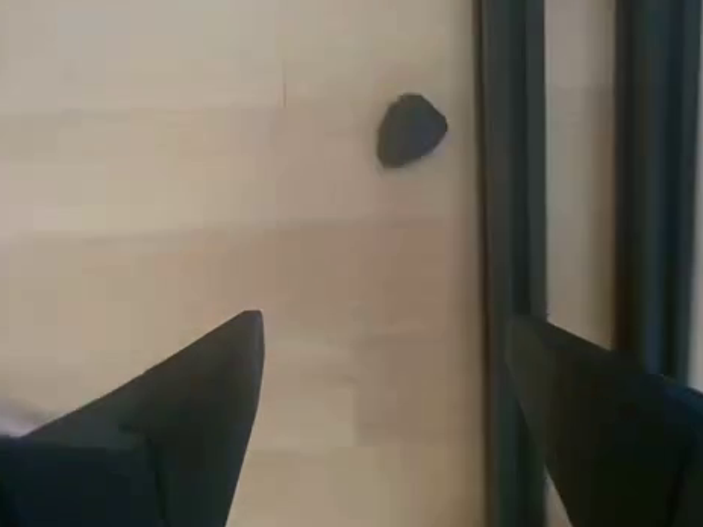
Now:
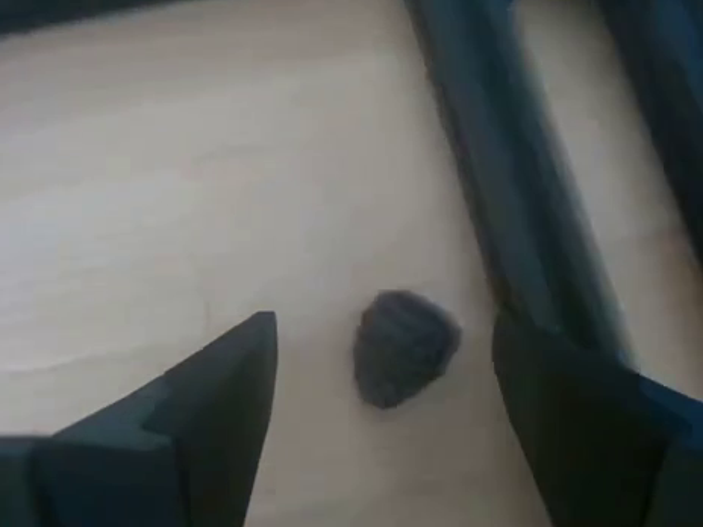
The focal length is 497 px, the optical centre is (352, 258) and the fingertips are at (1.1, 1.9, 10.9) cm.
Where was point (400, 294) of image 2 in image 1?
[415, 97]
